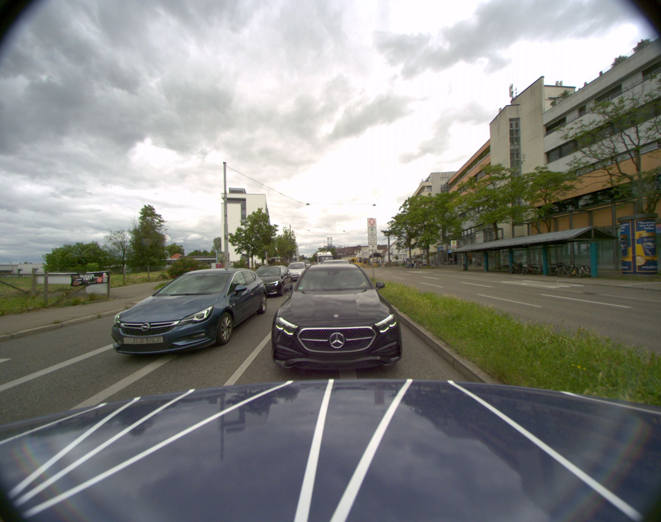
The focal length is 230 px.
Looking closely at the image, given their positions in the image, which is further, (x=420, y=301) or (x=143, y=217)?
(x=143, y=217)

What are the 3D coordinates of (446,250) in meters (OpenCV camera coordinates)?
(28.97, -3.19, 58.78)

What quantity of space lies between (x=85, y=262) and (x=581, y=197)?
6878 cm

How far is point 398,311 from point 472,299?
206 inches

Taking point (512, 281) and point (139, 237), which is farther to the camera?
point (139, 237)

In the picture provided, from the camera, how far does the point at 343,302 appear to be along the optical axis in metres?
3.99

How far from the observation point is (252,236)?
2863cm

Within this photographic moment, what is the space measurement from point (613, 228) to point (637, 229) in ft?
27.7

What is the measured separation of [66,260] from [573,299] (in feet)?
190

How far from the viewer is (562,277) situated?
18254 millimetres

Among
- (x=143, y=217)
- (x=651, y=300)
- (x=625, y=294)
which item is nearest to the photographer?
(x=651, y=300)

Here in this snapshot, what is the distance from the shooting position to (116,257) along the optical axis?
43.9 m

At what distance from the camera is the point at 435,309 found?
5.83 m

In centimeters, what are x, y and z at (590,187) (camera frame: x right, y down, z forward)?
(2732, -804, 2446)

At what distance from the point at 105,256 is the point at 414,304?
179 feet

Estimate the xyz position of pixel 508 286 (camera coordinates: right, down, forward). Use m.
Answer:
(11.50, 1.51, 15.09)

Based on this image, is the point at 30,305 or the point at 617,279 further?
the point at 617,279

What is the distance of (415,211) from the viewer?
39.1 metres

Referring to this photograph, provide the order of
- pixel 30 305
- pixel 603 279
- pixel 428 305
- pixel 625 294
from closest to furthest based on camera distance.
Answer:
pixel 428 305, pixel 30 305, pixel 625 294, pixel 603 279

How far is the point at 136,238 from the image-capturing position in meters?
45.1

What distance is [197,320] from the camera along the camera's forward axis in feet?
13.1

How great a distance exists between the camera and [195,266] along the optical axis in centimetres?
1563

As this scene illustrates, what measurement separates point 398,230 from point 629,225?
27176 mm
